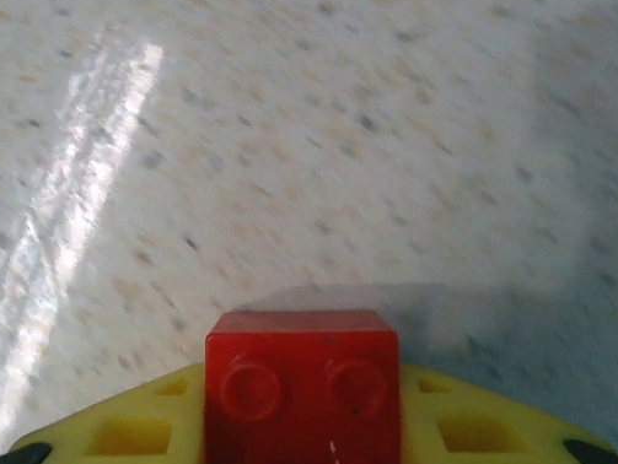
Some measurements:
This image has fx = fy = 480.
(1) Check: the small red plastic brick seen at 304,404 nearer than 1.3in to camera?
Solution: No
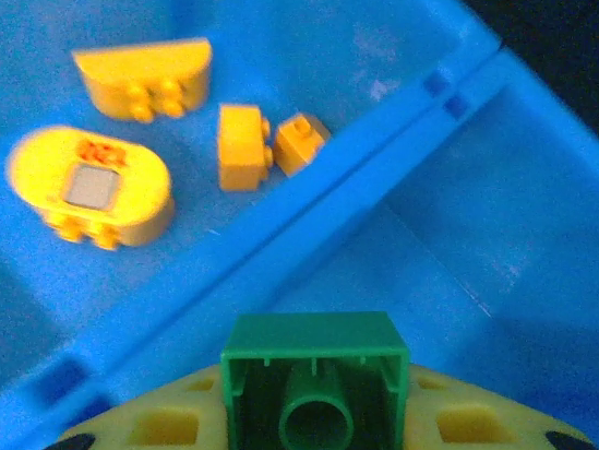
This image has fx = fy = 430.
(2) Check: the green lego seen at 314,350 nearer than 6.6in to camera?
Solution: Yes
